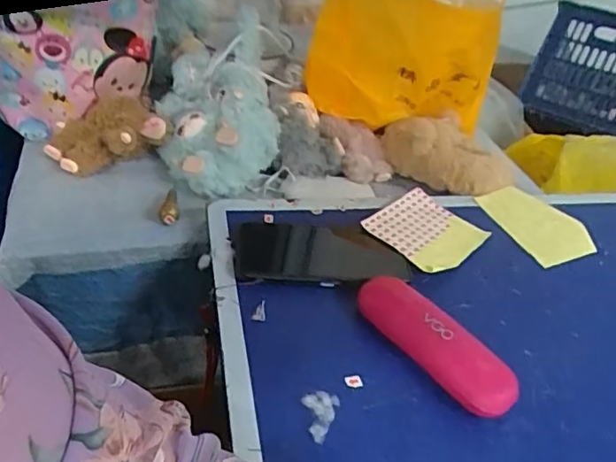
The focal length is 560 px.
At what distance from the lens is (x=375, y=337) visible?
1.566 feet

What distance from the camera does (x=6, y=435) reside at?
24.2 cm

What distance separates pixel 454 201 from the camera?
0.656 m

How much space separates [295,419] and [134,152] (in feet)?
1.250

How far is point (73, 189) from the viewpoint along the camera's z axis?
598mm

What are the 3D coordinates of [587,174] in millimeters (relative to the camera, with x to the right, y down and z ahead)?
(472, -95, 951)

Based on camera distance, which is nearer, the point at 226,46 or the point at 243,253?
the point at 243,253

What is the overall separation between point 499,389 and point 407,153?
31.1 centimetres

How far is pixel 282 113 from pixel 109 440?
1.485 feet

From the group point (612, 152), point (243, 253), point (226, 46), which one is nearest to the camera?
point (243, 253)

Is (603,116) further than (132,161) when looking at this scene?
Yes

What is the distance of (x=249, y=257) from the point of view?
1.731 feet

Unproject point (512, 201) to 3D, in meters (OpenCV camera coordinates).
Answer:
(0.238, -0.035, 0.655)

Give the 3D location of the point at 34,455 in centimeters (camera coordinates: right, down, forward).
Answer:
(-12.2, 10.0, 25.2)

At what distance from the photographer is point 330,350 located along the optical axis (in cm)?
46.4

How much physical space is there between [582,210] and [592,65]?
39.03 inches

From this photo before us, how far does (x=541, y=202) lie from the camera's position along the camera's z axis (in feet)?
2.202

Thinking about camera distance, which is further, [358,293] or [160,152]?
[160,152]

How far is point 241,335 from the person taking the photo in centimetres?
45.7

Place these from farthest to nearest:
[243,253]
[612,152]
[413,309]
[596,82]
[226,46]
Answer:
[596,82] > [612,152] > [226,46] > [243,253] > [413,309]

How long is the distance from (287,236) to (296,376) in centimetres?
15.4

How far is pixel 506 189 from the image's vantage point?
661mm
